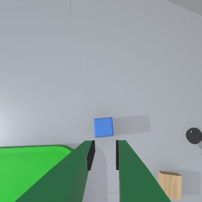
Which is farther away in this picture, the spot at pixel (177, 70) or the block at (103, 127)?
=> Farther: the spot at pixel (177, 70)
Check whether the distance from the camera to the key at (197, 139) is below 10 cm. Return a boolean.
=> false
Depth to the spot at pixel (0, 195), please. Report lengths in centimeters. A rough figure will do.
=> That's 20 cm.
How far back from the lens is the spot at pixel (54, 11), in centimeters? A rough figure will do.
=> It's 24 cm away.
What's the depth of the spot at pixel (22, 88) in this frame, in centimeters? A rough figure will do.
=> Roughly 22 cm from the viewpoint.
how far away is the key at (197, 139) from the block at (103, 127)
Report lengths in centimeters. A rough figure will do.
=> About 13 cm apart.
